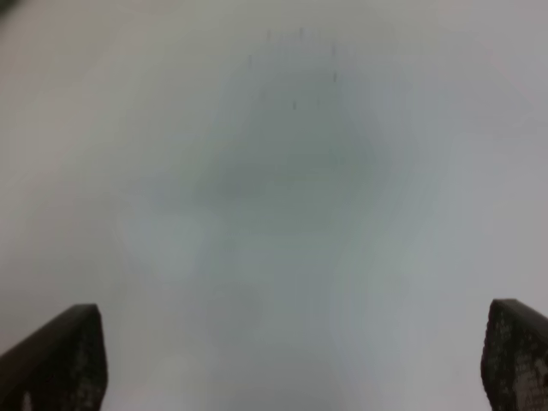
What's the distance from my viewpoint to point [217, 322]? (Unit: meters) Roughly is fine. Number only.

0.35

how about point [19, 304], is it farther than 0.2 m from the camera

Yes.

please estimate depth for point [41, 95]
(Unit: meters) Roughly is fine. Number only.

0.43

What's the distance from my viewpoint to point [435, 289]? (Unit: meters) Roughly is fine. Number only.

0.37

Estimate how far point [12, 96] lies from point [43, 372] in the physical scene. (Unit: meters) Roughly is fine. Number only.

0.40

